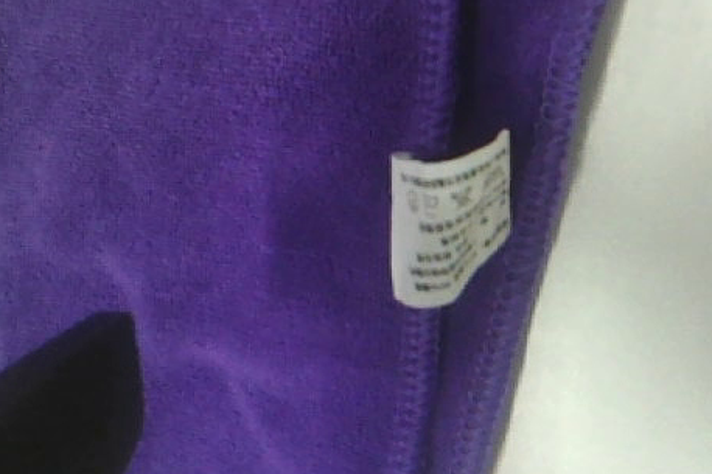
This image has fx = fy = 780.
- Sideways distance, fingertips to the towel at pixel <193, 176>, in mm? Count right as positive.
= -51
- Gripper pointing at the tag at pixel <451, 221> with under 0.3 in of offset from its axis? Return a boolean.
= false
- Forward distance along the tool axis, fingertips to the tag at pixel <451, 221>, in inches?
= 0.5
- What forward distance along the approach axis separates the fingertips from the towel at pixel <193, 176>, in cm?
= 5.1
